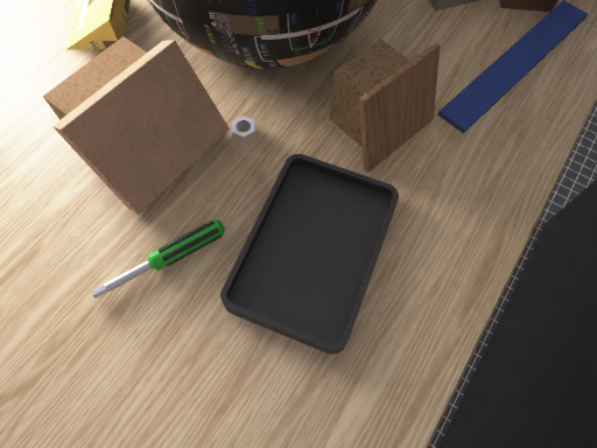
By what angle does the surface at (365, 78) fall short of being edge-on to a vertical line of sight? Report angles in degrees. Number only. 90
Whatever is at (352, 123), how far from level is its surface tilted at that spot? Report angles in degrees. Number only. 90
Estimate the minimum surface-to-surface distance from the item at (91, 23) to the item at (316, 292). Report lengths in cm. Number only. 20.8
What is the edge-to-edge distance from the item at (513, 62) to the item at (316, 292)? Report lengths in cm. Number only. 9.3
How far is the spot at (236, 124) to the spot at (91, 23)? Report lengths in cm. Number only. 17.6
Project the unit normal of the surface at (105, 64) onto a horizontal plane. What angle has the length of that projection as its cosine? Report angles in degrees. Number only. 90
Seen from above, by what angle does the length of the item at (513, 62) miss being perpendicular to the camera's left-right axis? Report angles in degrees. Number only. 44
